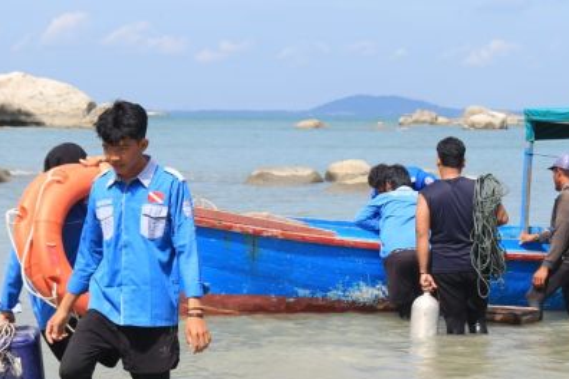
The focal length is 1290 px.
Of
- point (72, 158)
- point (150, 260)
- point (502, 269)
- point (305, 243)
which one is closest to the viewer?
point (150, 260)

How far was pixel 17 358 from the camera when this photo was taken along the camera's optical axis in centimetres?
726

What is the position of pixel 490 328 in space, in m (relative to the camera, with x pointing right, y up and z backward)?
(1.86, -1.25, -11.53)

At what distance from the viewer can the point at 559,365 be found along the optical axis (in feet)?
32.6

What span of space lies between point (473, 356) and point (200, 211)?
339 cm

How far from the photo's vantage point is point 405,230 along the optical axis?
38.1 ft

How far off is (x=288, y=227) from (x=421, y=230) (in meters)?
3.68

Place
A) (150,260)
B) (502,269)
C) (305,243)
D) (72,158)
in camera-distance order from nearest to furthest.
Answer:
1. (150,260)
2. (72,158)
3. (502,269)
4. (305,243)

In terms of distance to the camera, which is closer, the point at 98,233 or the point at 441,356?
the point at 98,233

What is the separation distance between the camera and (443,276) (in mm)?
9878

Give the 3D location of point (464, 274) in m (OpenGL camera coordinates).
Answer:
(1.39, -0.66, -9.85)

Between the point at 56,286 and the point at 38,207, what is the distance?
0.44 metres

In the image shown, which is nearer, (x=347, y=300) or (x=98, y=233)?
(x=98, y=233)

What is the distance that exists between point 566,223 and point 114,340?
6369 mm

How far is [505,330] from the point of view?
1140 cm

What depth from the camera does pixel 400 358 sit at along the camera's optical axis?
33.5 ft

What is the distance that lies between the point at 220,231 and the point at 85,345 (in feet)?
19.8

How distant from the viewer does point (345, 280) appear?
12356 mm

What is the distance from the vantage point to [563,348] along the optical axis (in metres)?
10.7

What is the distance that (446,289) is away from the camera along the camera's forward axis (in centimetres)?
999

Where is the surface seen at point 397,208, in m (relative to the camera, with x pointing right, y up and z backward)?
(1.03, -0.18, -11.67)

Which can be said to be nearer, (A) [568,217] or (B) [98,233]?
(B) [98,233]

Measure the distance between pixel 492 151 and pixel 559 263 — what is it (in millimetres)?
56003
